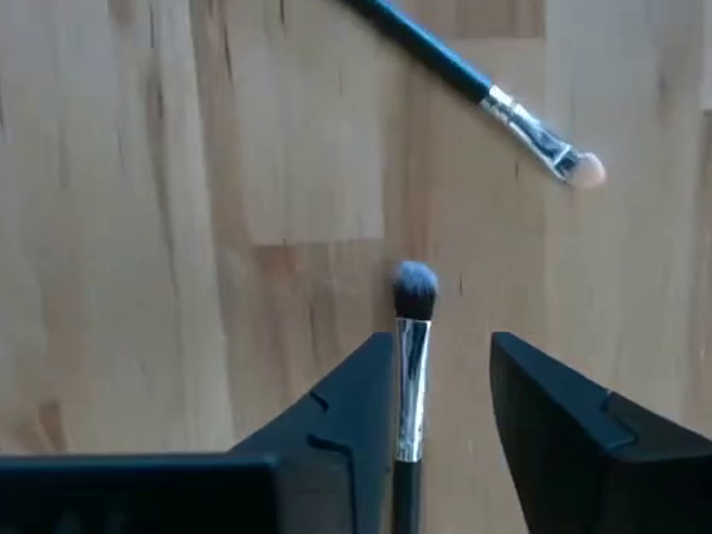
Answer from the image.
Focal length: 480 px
Estimate, in the real 3D scene, the distance from the handle near (x=407, y=401) to point (x=211, y=448). Give it in cm. Use a full sentence.

The handle near (x=407, y=401) and point (x=211, y=448) sit about 5.5cm from each other.

Tell me if point (x=129, y=257) is farther away than point (x=605, y=402).

Yep.

How far away from the viewer does the handle near (x=407, y=401) sit? Give it in cm. Use a full sentence.

Along the camera's viewing axis, the handle near (x=407, y=401) is 12.8cm out.

Estimate depth: point (x=416, y=321). Give it in cm. Use a full sentence.

Point (x=416, y=321) lies at roughly 12.6cm from the camera.

Tell me how far into the scene point (x=211, y=448) sits, measured from the camera. Give it in cm. Use a full sentence.

The camera is separated from point (x=211, y=448) by 13.4cm.

How far from the camera would you say point (x=289, y=387) is? Give it in cm. Use a full sentence.

The distance from the camera to point (x=289, y=387) is 13.1cm.

Compute the depth of point (x=269, y=248) in camera coordinates. Give it in cm. Use a full sentence.

The camera sees point (x=269, y=248) at a depth of 12.6cm.

How far does point (x=542, y=157) lie from the point of view of this shot? Give it in cm. Use a full sentence.

Seen from the camera, point (x=542, y=157) lies at a depth of 12.2cm.

